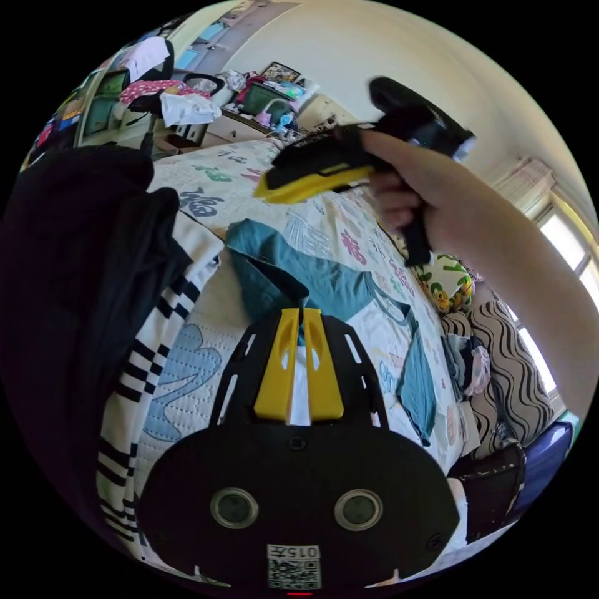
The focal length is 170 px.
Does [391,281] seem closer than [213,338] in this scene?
No

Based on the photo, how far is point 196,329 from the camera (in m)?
0.17

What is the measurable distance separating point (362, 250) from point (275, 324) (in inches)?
22.82

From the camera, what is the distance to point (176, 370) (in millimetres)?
136

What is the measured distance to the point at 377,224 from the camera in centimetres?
110.4

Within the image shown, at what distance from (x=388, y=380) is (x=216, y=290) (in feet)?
1.14

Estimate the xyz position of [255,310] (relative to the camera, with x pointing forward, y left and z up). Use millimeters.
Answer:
(210, 58, -6)

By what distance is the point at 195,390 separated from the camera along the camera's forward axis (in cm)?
13.7

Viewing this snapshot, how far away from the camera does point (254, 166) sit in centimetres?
47.2

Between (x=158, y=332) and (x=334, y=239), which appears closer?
(x=158, y=332)

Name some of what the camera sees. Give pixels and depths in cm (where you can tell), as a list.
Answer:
- patterned quilt (212, 181): 29.7 cm
- black garment (75, 249)

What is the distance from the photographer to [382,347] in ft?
1.17

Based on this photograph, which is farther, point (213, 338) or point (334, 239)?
point (334, 239)

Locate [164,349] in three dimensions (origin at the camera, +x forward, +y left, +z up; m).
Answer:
(0.119, 0.117, -0.037)

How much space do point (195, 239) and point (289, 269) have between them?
181mm

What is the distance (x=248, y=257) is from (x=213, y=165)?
36.7 cm

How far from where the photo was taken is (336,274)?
37.2 cm

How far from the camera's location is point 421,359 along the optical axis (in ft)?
1.46
